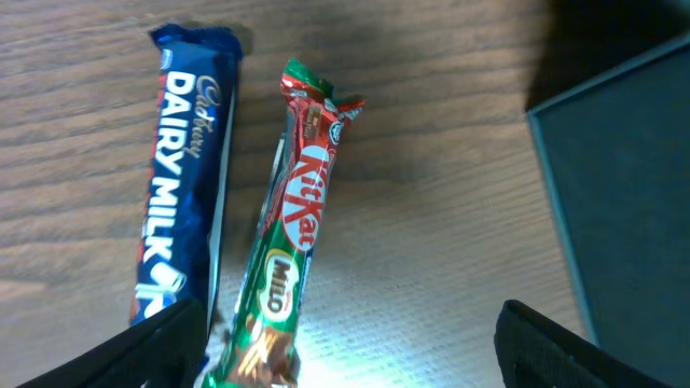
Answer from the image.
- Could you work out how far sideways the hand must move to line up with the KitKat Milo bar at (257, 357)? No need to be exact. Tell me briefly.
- Should be 0.03 m left.
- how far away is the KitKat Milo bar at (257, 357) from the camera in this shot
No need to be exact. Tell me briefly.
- Depth: 0.13 m.
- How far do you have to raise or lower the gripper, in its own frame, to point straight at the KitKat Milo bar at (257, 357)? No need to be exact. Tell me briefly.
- 0.04 m down in the tool frame.
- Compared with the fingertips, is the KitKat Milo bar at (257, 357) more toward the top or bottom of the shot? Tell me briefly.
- The KitKat Milo bar at (257, 357) is nearer the bottom of the shot than the fingertips.
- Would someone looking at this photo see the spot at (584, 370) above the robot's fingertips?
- No.
